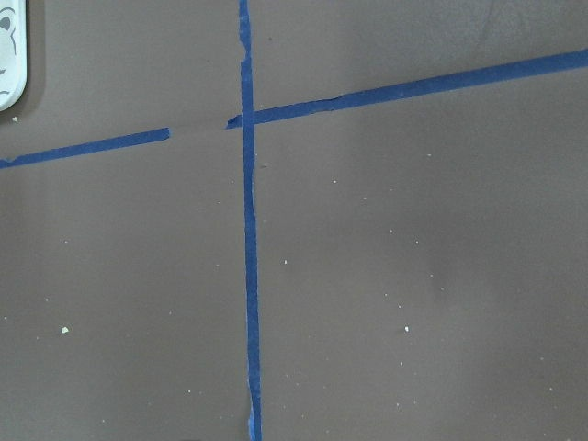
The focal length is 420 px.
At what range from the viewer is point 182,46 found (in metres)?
0.348

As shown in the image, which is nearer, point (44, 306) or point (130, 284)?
point (130, 284)

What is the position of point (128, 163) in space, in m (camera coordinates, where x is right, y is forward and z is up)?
(-0.143, 0.363, 0.047)

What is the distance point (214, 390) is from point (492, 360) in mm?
195

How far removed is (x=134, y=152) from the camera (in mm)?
361

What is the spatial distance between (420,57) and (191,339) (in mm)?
261

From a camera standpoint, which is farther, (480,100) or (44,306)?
(44,306)

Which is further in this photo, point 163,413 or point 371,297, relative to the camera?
point 163,413

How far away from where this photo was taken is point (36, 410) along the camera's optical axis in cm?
38.7

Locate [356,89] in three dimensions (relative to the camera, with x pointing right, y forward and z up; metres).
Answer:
(0.042, 0.289, 0.088)

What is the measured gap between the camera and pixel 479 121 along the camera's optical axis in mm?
259

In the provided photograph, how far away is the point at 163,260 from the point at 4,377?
8.63 inches

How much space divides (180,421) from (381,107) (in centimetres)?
27.6

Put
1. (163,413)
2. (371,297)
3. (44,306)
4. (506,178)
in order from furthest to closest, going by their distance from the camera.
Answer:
(44,306) > (163,413) > (371,297) > (506,178)

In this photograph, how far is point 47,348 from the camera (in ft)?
1.268

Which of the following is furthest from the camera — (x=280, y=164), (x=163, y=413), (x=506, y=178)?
(x=163, y=413)

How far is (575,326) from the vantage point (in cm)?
23.4

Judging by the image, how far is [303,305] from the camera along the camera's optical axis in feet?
0.968

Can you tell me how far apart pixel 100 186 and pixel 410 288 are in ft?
0.904

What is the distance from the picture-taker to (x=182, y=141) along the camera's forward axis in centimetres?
34.3

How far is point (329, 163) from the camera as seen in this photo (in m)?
0.294

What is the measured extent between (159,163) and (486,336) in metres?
0.272

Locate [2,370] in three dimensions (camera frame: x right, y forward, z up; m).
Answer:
(-0.282, 0.407, -0.146)
